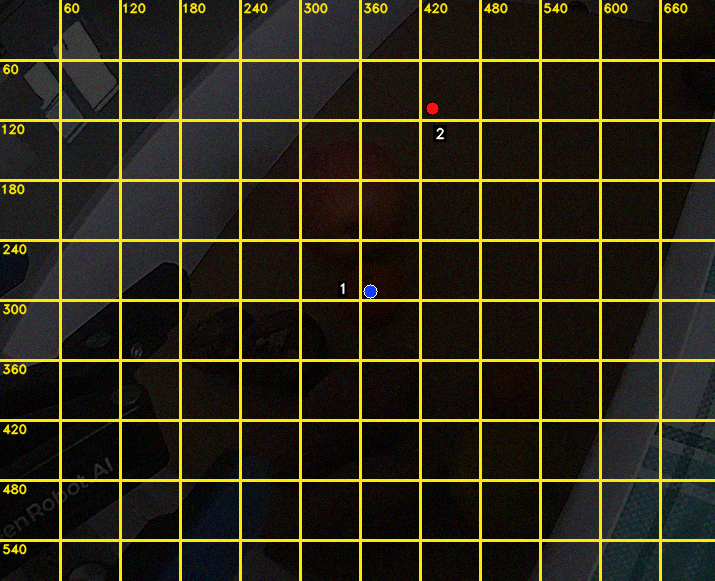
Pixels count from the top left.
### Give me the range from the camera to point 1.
around 0.295 m

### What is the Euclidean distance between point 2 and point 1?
around 0.163 m

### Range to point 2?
around 0.385 m

